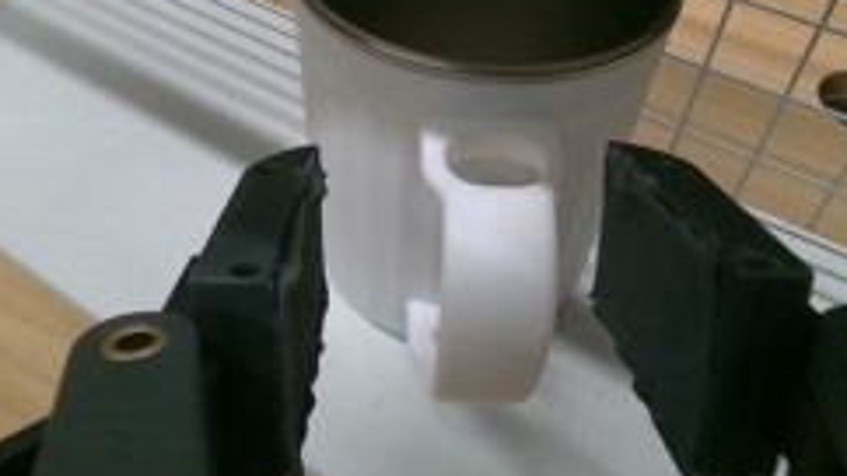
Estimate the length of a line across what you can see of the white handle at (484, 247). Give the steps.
Actual span ≈ 5.1 cm
Opposite edges: (476, 401), (491, 132)
Apparent span = sqrt((491 - 476)^2 + (401 - 132)^2) = 269 px
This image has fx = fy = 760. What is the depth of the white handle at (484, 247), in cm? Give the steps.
Distance = focal length * actual span / apparent span = 760 * 5.1 / 269 = 14.4 cm
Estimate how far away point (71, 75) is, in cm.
29.6
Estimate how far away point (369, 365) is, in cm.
20.9
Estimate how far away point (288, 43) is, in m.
0.313
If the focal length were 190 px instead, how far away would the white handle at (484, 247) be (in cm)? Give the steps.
Distance = focal length * actual span / apparent span = 190 * 5.1 / 269 = 3.6 cm
